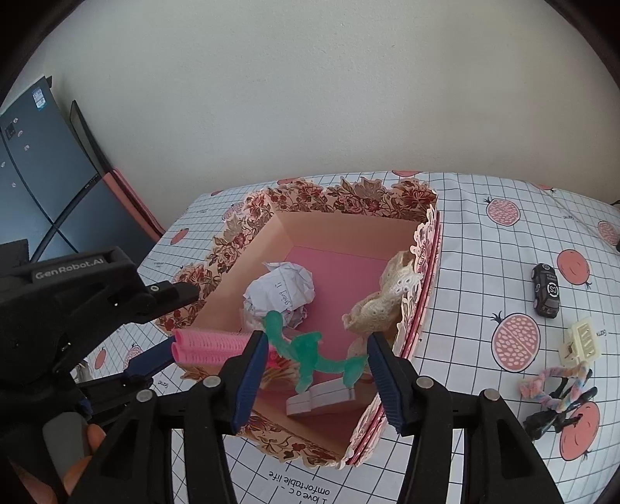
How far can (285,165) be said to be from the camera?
620mm

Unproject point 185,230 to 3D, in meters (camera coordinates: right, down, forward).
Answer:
(-0.384, -0.130, 0.633)

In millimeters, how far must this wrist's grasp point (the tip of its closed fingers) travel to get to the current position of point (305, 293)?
134

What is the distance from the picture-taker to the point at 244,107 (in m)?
0.502

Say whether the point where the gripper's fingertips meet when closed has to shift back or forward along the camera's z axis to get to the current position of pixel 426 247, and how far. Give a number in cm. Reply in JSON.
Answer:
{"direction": "forward", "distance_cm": 3.7}

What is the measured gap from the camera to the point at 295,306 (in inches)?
9.69

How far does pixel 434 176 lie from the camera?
15.19 inches

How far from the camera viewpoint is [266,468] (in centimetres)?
18.7

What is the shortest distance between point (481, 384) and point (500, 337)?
55mm

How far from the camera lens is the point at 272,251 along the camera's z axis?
0.353 meters

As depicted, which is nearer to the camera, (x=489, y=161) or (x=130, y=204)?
(x=489, y=161)

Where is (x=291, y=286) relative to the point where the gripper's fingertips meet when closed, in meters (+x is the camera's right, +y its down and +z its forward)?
(-0.025, -0.023, 0.124)

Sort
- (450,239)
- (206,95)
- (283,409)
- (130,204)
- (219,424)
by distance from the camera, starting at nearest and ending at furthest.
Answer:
(219,424), (283,409), (450,239), (206,95), (130,204)

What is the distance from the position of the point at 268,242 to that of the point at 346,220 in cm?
12.0

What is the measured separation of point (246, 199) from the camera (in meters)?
0.290

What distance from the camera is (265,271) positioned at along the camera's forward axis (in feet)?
1.130

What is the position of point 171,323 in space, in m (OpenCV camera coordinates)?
(-0.160, 0.055, 0.230)

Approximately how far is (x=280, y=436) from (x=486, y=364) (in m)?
0.204

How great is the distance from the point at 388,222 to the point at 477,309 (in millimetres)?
144

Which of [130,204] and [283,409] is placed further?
[130,204]

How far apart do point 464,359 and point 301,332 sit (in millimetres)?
185

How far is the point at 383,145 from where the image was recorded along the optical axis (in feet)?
1.499

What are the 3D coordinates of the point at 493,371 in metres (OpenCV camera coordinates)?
(0.180, 0.098, 0.173)

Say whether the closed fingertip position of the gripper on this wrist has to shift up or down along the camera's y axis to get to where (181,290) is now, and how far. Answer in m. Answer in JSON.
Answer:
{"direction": "up", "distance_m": 0.025}

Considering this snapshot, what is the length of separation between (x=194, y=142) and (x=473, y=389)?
0.946 meters

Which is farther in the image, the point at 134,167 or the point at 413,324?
the point at 134,167

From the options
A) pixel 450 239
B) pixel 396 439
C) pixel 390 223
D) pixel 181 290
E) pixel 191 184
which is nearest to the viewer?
pixel 181 290
